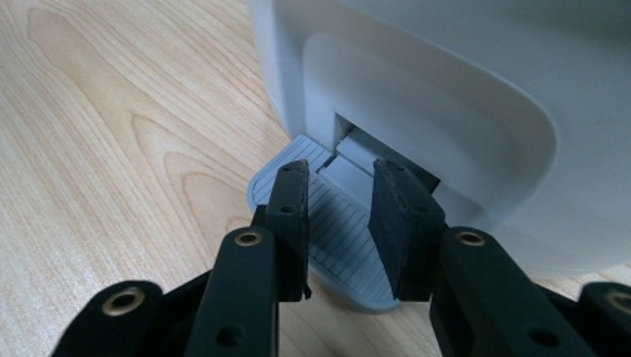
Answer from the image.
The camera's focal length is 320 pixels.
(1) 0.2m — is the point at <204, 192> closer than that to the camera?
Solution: Yes.
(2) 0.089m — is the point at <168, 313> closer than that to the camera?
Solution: Yes.
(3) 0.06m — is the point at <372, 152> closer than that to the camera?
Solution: No.
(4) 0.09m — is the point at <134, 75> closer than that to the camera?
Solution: No.
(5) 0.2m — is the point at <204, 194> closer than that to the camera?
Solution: Yes.
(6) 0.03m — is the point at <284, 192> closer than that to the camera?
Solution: No.
